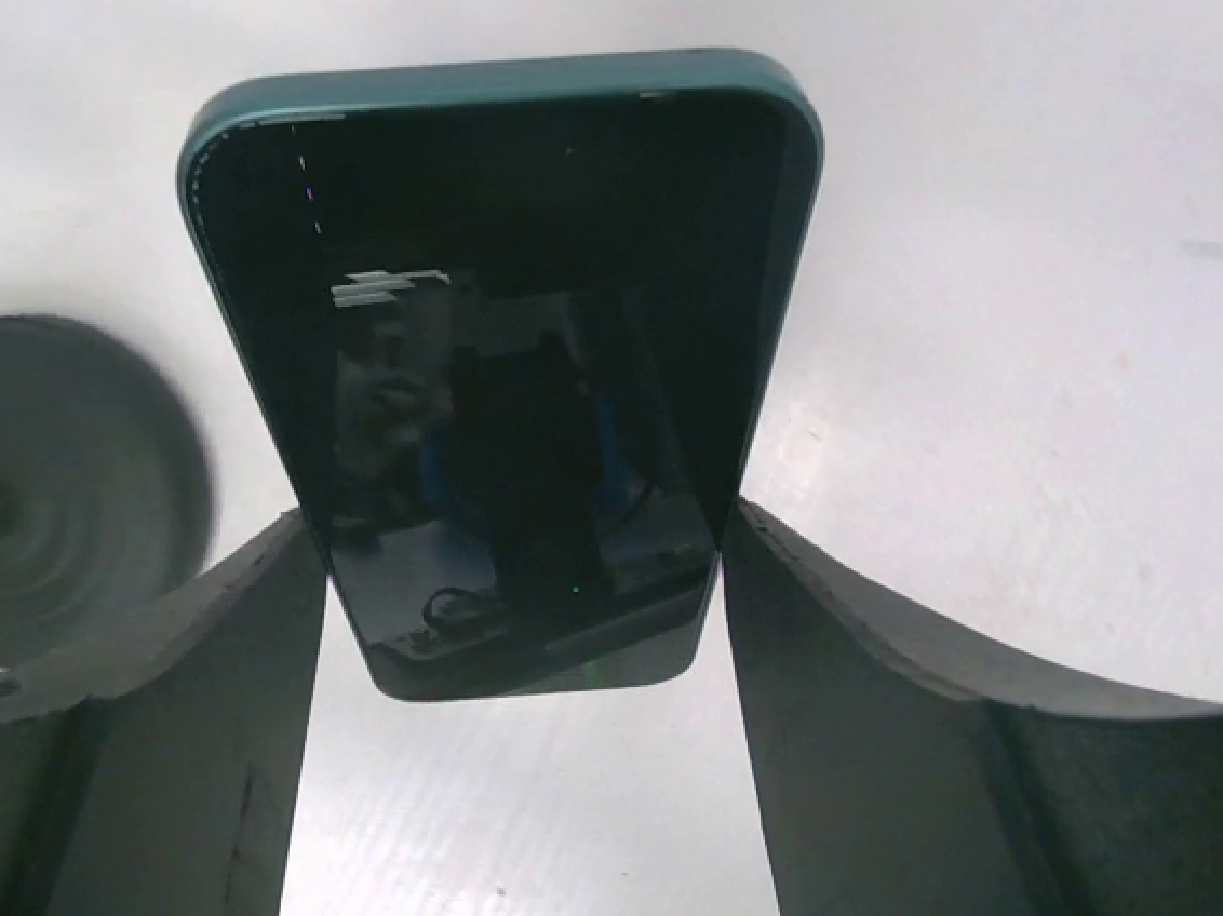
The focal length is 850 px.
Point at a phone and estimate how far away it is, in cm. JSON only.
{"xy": [500, 279], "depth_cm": 10.1}
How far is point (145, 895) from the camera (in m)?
0.077
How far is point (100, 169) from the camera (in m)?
0.248
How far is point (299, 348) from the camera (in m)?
0.108
